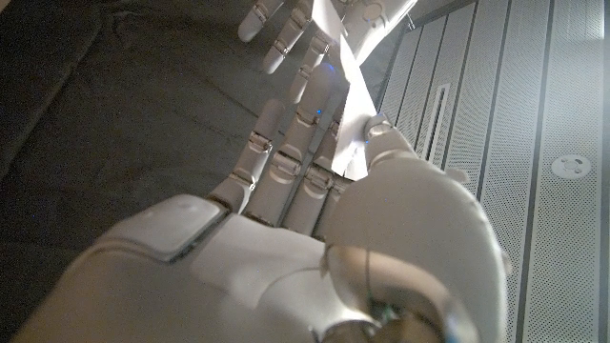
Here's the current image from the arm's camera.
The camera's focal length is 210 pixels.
Q1. How far off is point (175, 150) from whoever took this picture, in mm? Leave out the unit.
A1. 458

Q2. What's the distance between point (64, 268) and point (499, 94), in mm? Leave out the unit.
A2. 2111

Q3. Please verify whether the lens is less than 90 mm from point (167, 292). Write 1 for yes and 0 for no.
A3. 1

Q4. Which is farther out, point (318, 55) or point (168, 223)?
A4. point (318, 55)

Q5. Determine the distance from point (505, 196) to point (318, 55). [mm] Leave out the unit.
A5. 1396

Q6. At what distance from the camera does point (64, 268) appear, in mm? Leave out the unit.
A6. 368

Q7. What's the camera depth reading for point (499, 94), in mm? Leave out the unit.
A7. 1419

